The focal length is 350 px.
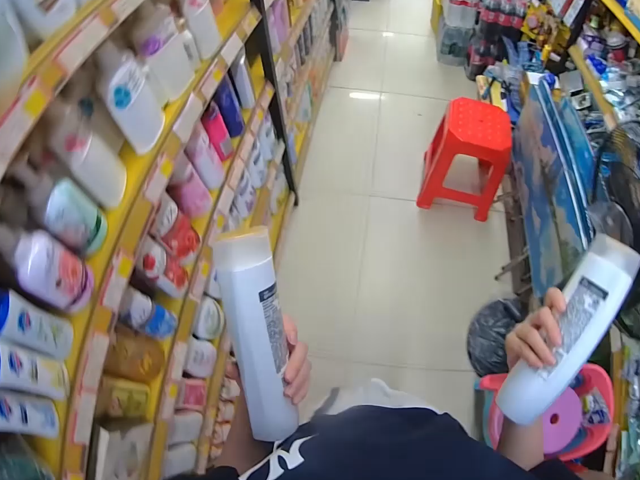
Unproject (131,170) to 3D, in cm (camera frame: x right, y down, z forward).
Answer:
(-31.4, -10.9, 50.6)

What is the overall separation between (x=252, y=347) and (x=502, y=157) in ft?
4.141

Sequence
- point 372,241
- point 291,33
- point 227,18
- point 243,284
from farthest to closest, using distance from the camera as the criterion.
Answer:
point 372,241
point 291,33
point 227,18
point 243,284

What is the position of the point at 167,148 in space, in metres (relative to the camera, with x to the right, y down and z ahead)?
(-0.267, -0.154, 0.546)

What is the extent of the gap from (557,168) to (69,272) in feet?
4.312

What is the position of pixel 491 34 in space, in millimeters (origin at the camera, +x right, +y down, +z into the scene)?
(1086, -1280, 1707)

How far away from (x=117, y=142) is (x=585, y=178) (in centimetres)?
127.8

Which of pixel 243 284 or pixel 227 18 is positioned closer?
pixel 243 284

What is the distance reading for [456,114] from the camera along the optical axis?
1.290 m

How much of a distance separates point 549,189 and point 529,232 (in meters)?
0.227

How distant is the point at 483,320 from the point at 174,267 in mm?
1242

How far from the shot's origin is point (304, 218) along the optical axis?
5.508ft

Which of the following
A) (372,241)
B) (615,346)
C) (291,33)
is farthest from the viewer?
(372,241)

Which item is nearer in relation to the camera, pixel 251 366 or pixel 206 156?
pixel 251 366

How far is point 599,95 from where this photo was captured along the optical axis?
0.972 meters

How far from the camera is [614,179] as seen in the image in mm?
915

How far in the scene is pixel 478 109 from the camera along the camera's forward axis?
1.299 meters

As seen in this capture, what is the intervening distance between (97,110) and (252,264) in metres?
0.444

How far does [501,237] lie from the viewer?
1.536 meters

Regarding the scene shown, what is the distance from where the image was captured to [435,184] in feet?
5.002

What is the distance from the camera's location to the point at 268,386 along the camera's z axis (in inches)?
11.30

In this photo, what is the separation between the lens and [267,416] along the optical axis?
0.958 feet
